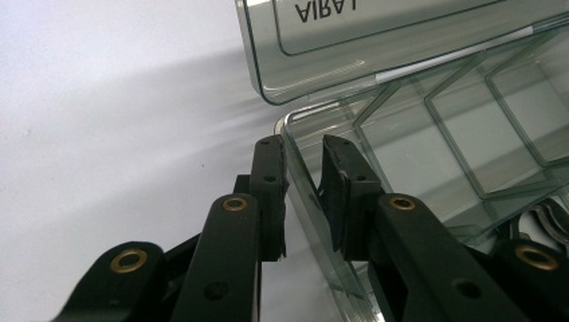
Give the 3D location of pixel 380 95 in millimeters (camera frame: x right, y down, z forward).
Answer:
(44, -30, 134)

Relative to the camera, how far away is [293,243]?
131 millimetres

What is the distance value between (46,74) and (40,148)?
36 mm

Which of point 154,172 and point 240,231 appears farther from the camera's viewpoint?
point 154,172

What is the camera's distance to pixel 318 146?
0.464 ft

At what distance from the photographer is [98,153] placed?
127 mm

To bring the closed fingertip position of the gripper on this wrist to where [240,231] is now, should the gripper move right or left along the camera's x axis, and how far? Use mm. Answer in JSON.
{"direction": "left", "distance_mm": 19}

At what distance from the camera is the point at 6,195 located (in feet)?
0.379

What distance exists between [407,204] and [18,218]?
0.142 m

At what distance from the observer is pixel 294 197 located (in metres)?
0.135

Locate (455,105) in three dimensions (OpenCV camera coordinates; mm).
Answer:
(100, -33, 170)

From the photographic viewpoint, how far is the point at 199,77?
14.7cm

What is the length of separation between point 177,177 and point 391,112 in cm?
11.5

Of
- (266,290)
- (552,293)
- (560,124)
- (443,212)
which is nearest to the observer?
(552,293)

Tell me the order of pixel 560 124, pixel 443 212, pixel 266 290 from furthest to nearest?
pixel 560 124 → pixel 443 212 → pixel 266 290

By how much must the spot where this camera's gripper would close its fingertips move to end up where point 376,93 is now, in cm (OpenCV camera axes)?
(3.0, -3.2, 1.6)

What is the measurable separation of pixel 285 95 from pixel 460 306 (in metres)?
0.088

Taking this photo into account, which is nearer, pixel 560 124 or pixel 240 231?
pixel 240 231

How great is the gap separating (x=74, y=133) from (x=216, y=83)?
6.7 centimetres

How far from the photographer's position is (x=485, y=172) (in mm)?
160

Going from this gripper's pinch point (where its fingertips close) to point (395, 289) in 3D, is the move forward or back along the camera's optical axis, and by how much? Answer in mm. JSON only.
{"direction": "back", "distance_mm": 44}

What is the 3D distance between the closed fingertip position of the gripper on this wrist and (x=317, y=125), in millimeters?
35

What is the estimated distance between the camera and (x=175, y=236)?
0.403 ft

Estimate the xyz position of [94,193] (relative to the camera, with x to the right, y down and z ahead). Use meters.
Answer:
(-0.080, 0.014, 0.122)

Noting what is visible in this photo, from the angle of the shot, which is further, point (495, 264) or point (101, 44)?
point (101, 44)

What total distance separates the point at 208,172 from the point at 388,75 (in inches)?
3.50

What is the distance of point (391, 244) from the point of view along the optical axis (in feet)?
0.216
